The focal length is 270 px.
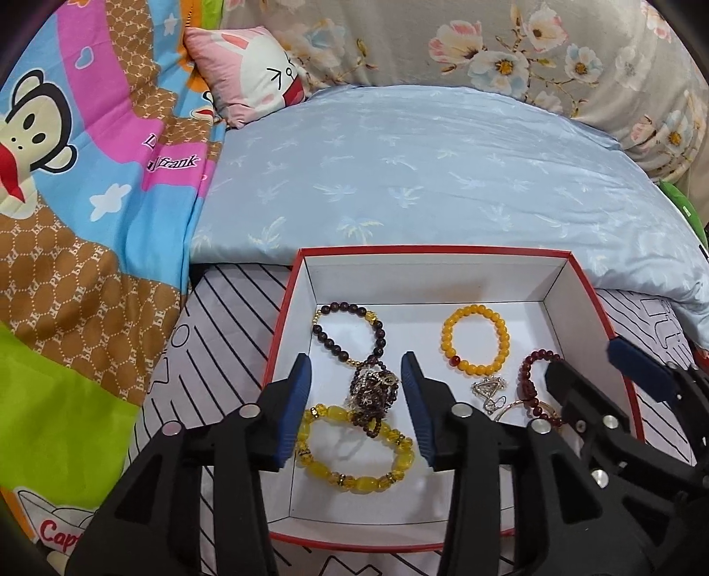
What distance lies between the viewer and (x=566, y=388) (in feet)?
0.286

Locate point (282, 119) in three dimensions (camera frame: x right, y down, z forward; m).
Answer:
(-0.174, -0.403, 0.549)

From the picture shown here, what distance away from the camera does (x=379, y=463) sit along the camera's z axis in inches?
5.87

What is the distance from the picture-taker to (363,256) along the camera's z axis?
195mm

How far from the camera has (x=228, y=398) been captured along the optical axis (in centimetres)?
18.2

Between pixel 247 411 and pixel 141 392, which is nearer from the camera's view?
pixel 247 411

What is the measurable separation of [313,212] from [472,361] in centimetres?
20.6

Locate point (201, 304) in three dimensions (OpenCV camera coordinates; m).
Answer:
(-0.155, 0.017, 0.245)

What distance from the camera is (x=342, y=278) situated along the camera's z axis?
212 mm

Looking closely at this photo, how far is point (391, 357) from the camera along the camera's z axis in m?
0.201

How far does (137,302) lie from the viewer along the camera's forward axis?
0.779ft

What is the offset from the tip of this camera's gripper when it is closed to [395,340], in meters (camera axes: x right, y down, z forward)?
(0.032, 0.007, 0.080)

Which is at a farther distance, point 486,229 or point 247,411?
point 486,229

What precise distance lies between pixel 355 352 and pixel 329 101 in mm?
735

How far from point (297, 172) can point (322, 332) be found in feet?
0.754

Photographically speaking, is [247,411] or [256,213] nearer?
[247,411]

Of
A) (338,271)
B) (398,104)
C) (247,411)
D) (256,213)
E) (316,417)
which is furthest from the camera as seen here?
(398,104)

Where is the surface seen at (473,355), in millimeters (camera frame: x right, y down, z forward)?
(93, 53, 195)

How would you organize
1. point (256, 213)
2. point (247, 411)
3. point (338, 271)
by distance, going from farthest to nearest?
point (256, 213) > point (338, 271) > point (247, 411)

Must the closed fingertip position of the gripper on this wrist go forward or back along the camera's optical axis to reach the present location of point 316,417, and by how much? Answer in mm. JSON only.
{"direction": "forward", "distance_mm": 40}

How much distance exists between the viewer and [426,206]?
0.271 m

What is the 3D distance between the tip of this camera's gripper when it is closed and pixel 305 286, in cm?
8.7

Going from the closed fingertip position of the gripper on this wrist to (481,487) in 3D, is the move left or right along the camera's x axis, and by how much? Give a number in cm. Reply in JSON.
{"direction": "right", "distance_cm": 2.9}

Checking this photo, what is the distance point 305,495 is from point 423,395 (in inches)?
4.78

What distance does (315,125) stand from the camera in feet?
1.582

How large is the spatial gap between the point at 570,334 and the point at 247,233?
0.317m

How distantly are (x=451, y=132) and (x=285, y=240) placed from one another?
0.412 m
